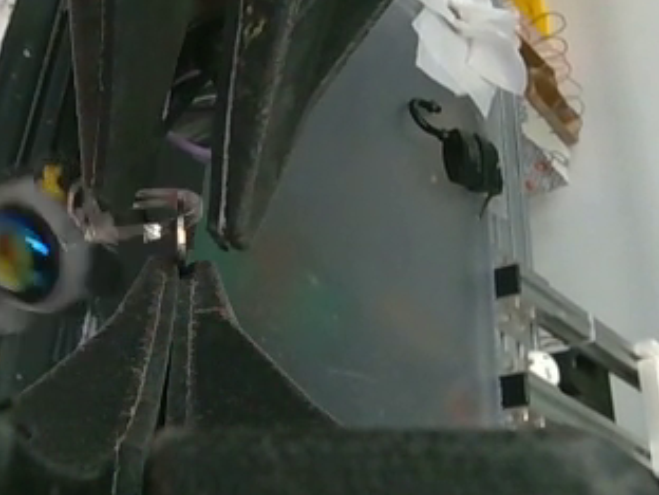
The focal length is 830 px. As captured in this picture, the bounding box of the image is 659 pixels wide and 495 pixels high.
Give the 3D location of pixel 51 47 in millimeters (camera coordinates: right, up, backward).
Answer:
(-171, 123, -486)

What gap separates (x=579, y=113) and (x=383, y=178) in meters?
2.108

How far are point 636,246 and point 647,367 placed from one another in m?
1.550

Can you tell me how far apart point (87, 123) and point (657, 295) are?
2.418m

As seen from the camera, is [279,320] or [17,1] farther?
[279,320]

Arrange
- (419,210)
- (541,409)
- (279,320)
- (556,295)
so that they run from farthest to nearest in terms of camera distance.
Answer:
(556,295) → (541,409) → (419,210) → (279,320)

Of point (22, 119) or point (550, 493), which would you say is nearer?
point (550, 493)

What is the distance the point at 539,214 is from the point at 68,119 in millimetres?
2316

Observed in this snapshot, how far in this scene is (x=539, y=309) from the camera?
2.857 ft

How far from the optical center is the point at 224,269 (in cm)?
55.3

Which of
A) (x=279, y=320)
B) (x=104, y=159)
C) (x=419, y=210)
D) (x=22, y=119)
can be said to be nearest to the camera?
(x=104, y=159)

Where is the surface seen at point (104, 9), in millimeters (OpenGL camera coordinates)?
(-33, 34, -115)

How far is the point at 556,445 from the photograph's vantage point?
36 mm

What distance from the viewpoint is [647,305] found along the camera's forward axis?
7.772ft

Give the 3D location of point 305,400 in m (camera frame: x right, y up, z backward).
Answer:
(-0.003, -0.015, -0.086)

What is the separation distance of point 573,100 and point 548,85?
0.166 meters

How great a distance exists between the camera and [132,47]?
0.124 metres

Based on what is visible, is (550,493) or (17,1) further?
(17,1)

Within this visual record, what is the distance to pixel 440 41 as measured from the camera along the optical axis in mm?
884

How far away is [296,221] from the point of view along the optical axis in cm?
62.7

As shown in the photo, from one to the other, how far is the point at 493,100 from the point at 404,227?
268 mm

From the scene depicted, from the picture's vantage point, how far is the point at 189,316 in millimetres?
112

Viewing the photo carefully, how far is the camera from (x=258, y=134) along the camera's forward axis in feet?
0.392
